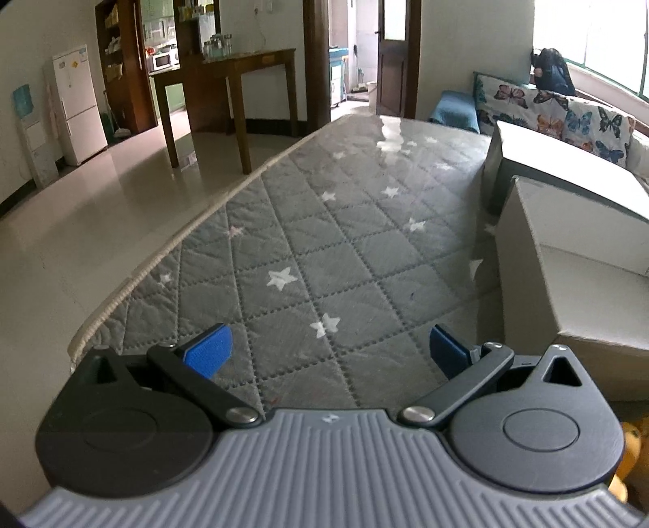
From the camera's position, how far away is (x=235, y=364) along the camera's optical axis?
184mm

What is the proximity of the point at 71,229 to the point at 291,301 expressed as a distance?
7.106ft

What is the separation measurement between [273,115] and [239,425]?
2.638m

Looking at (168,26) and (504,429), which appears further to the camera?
(168,26)

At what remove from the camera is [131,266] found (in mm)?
1225

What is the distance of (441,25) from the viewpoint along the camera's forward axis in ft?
4.765

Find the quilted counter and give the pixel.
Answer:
[308,243]

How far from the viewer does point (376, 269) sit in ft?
0.824

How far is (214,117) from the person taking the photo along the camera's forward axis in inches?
100.43

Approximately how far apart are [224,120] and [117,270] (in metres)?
1.872

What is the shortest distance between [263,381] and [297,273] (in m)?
0.099

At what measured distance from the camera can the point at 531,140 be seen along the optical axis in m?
0.340

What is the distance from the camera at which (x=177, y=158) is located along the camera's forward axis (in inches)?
87.22

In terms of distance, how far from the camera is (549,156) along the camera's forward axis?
0.985ft

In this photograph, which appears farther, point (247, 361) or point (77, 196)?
point (77, 196)

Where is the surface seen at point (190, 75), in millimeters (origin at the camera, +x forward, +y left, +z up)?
(1535, 896, 1137)

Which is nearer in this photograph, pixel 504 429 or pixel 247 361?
pixel 504 429

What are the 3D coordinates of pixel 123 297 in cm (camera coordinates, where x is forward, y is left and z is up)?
(22.5, 18.7, -3.9)
